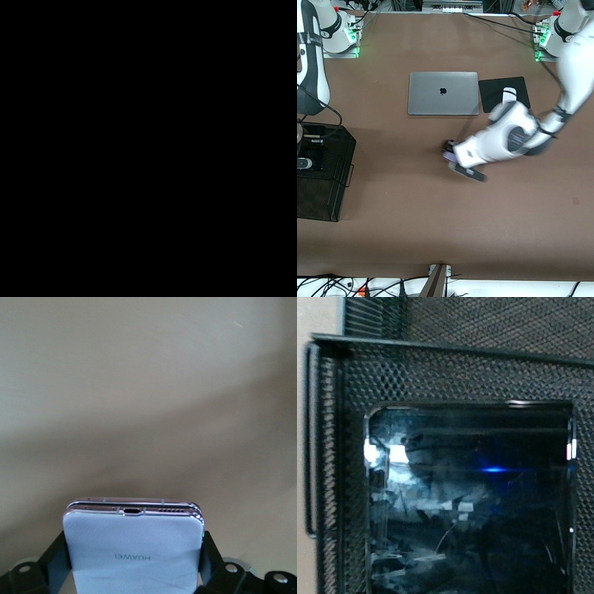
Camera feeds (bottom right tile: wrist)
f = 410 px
How far off is pixel [362, 326] from whoever took this picture (centimetres)?
21.1
How far would I have to move to get from pixel [345, 468] to the long slim black phone seen at [468, 498] in a straight line (centimetres)?
7.7
How far does the camera sit from pixel [508, 562] (centimetres)?
14.2
How far away does the long slim black phone seen at [468, 498] sit from the point where this was shot (centimetres)?
14.5
what is distance of pixel [449, 514] to the camera
Measure in centimetres.
14.5
is pixel [345, 468] more distant from the lens than pixel [420, 462]
yep
